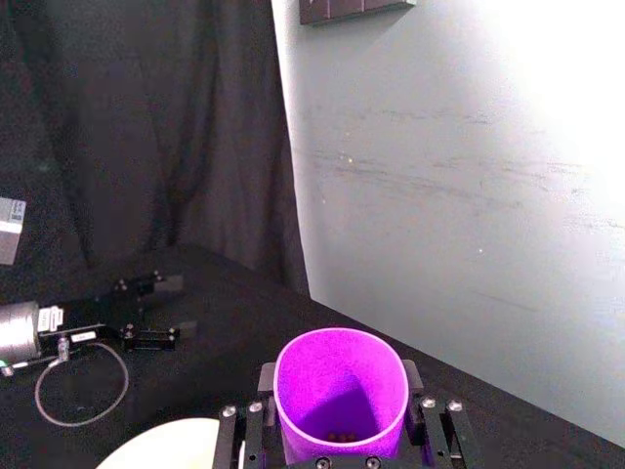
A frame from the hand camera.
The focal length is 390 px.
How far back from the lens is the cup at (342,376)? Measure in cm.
Its depth is about 16.4 centimeters.

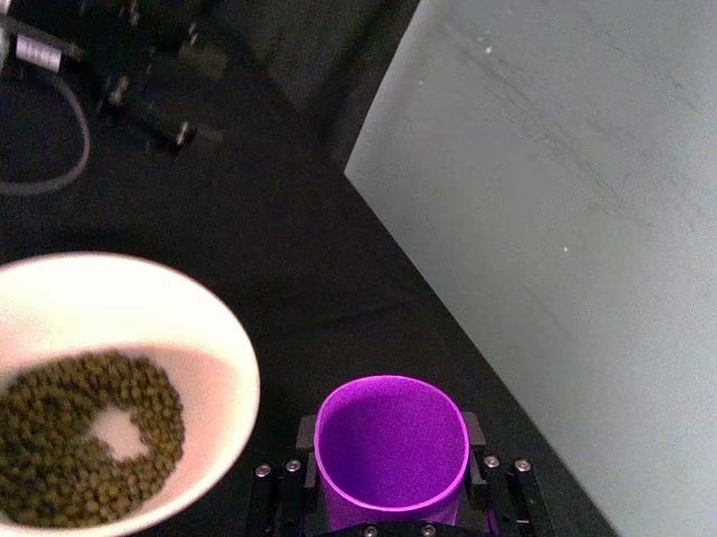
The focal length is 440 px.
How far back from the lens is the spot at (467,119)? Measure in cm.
Its depth is about 75.3 centimeters.

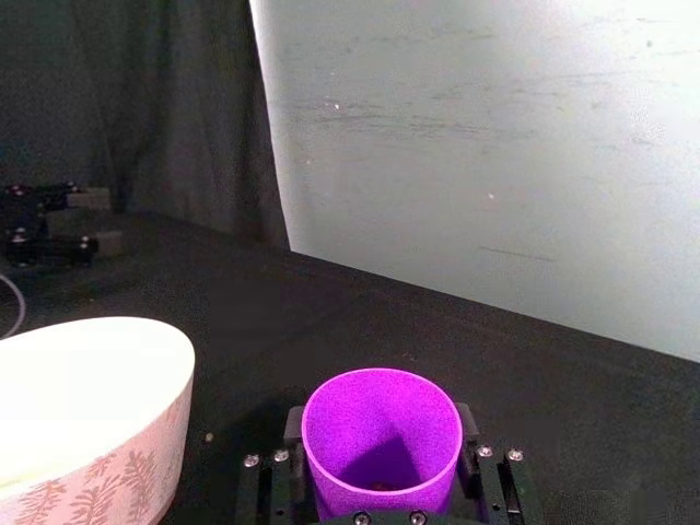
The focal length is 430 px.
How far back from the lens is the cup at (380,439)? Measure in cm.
Its depth is about 16.7 centimeters.

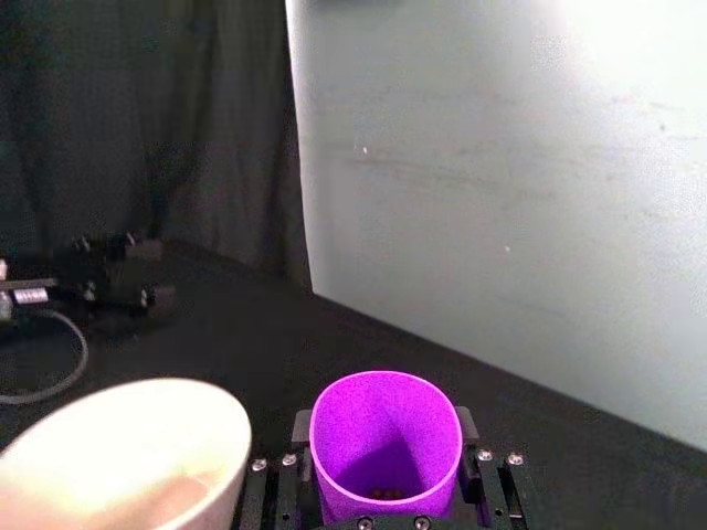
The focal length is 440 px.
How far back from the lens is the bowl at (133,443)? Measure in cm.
Its depth is about 29.5 centimeters.

